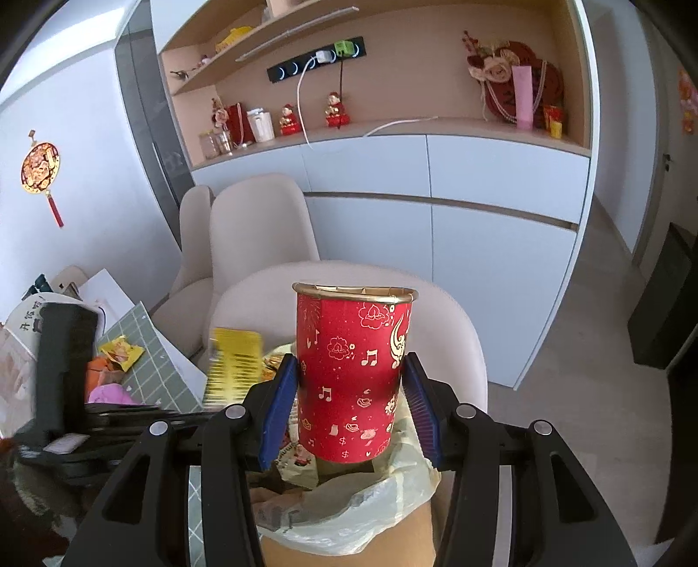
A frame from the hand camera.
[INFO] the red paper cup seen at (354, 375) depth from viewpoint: 4.0 inches
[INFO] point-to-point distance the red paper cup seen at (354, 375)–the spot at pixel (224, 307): 11.2 inches
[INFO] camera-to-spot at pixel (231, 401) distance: 7.3 inches
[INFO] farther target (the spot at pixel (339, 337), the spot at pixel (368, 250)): The spot at pixel (368, 250)
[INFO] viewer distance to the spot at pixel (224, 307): 13.0 inches
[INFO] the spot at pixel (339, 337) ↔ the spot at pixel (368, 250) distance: 32.8 inches
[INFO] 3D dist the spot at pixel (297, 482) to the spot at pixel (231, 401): 4.3 inches
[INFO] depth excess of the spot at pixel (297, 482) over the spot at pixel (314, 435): 3.8 inches
